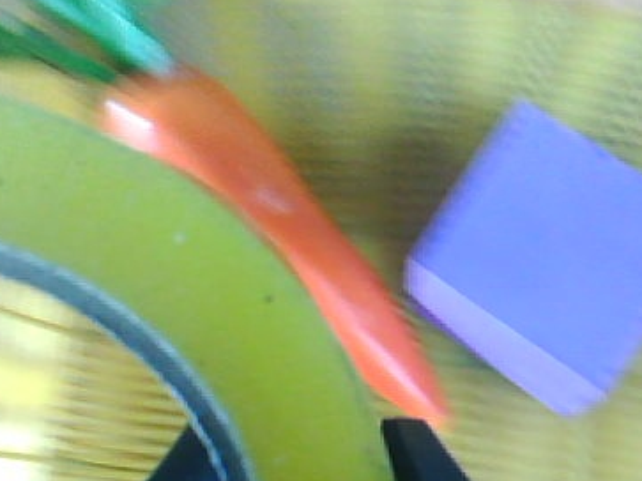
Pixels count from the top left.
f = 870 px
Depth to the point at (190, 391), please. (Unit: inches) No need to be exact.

3

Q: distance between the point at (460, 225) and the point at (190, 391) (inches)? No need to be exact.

7

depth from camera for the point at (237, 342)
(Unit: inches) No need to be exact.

3

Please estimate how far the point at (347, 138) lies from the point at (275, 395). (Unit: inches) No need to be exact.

9

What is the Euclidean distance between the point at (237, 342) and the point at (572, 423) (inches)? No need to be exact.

9

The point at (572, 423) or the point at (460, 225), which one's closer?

point at (460, 225)

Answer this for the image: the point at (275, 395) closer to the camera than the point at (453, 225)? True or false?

true

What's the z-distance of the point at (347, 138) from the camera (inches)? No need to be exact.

12

